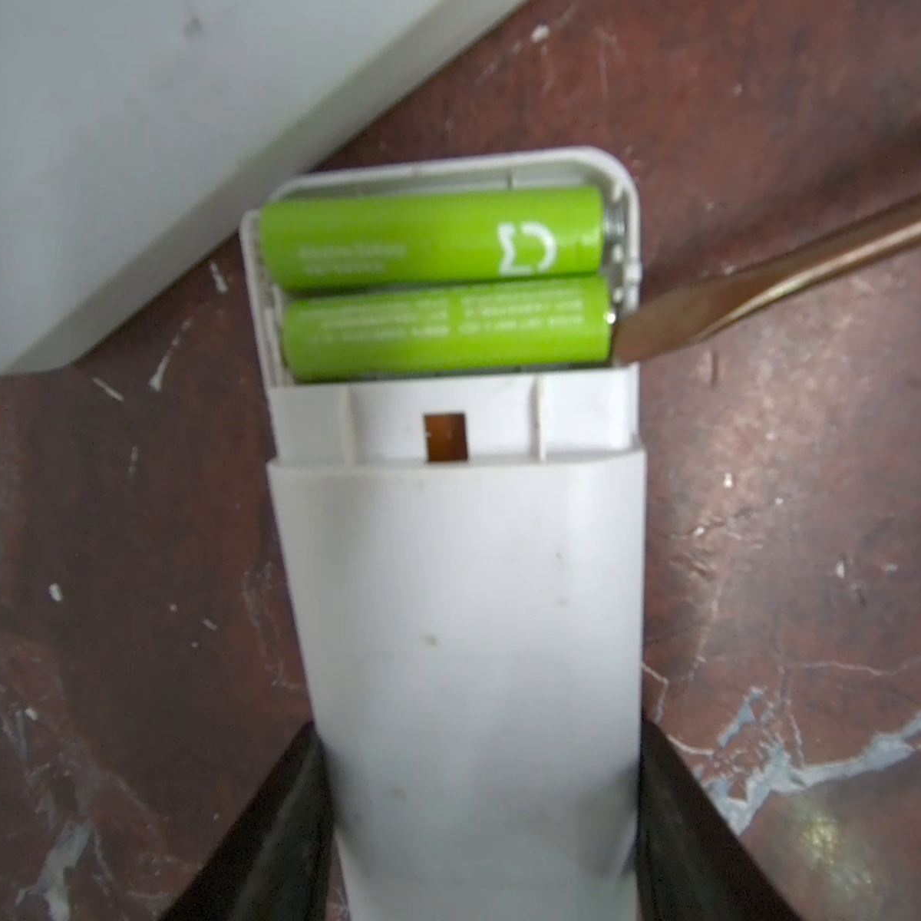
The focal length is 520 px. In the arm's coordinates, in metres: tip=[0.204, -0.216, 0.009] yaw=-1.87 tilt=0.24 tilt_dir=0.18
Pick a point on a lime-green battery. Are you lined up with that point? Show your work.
Lime-green battery: at (505, 324)
Spot straight below the gripper: (485, 757)
Error right in the picture ~ 0.004 m
Error up in the picture ~ 0.072 m
Picture right, in the arm's axes = (cos(yaw), sin(yaw)) = (cos(-1.87), sin(-1.87)) = (-0.295, -0.956)
Picture up, in the arm's axes = (-sin(yaw), cos(yaw)) = (0.956, -0.295)
Move = error right * picture right + error up * picture up = 0.004 * (-0.295, -0.956) + 0.072 * (0.956, -0.295) = (0.068, -0.025) m
New position = tip + move = (0.204, -0.216) + (0.068, -0.025) = (0.272, -0.241) m
Length of the move = sqrt(0.068**2 + (-0.025)**2) = 0.072 m
Lined up (within 0.02 m)? 0.072 >= 0.02, so no
